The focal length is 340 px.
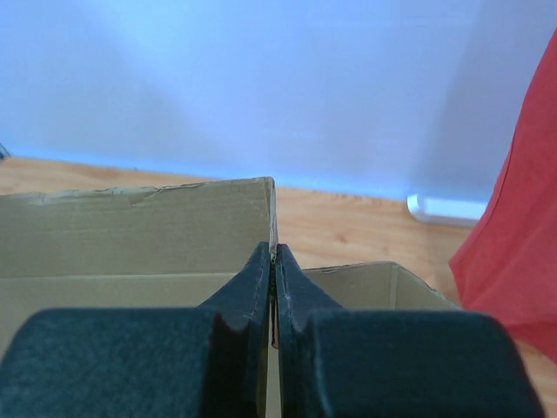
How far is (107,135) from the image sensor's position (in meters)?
0.599

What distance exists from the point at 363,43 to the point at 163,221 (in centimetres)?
32.2

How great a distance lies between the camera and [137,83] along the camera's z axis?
1.653ft

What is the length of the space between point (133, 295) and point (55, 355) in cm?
18.8

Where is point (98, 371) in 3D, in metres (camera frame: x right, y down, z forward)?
(-0.017, 0.016, 0.033)

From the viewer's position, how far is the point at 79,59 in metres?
0.502

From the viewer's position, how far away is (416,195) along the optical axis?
0.456m

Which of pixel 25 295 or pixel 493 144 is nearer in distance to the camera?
pixel 25 295

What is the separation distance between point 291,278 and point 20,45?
2.068 ft

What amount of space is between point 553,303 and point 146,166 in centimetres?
59.5

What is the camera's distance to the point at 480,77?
375 mm

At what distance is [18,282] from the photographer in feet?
0.705

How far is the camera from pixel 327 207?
50.2 centimetres

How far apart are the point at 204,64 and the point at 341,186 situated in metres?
0.266

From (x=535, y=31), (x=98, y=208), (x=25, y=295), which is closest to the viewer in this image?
(x=98, y=208)

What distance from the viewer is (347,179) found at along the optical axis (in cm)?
52.5

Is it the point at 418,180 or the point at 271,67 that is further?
the point at 418,180

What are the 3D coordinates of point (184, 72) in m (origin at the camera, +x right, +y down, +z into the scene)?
(-0.129, -0.187, 0.471)

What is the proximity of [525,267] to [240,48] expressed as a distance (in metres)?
0.380

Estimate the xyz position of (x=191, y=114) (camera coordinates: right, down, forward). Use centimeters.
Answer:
(-13.0, -14.1, 51.8)

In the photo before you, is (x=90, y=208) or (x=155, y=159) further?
(x=155, y=159)

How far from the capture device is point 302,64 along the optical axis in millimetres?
418

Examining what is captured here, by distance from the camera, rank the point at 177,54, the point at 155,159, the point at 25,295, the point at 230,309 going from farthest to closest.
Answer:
the point at 155,159 > the point at 177,54 > the point at 25,295 > the point at 230,309
